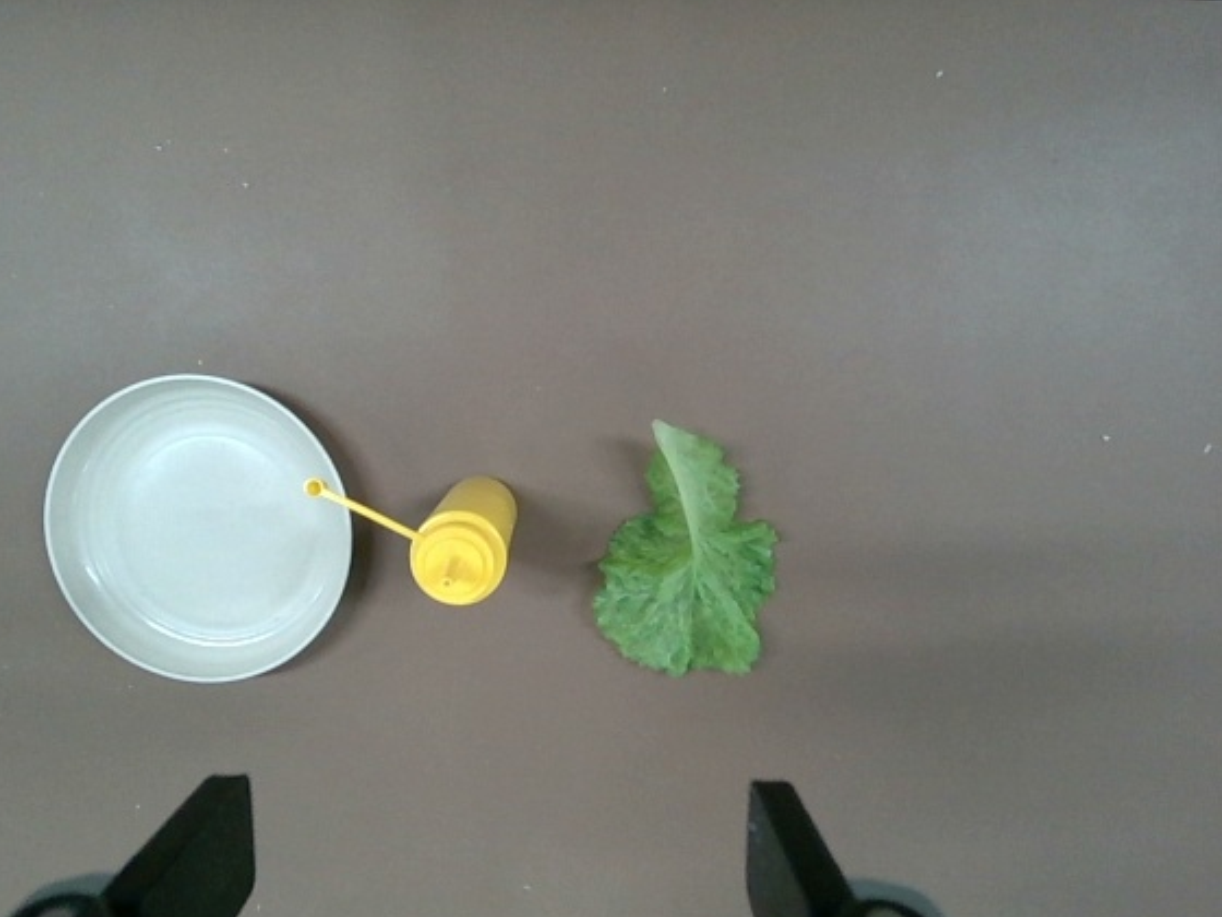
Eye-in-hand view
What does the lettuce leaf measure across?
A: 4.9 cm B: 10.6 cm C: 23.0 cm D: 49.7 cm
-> B
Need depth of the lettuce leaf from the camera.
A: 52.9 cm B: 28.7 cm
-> A
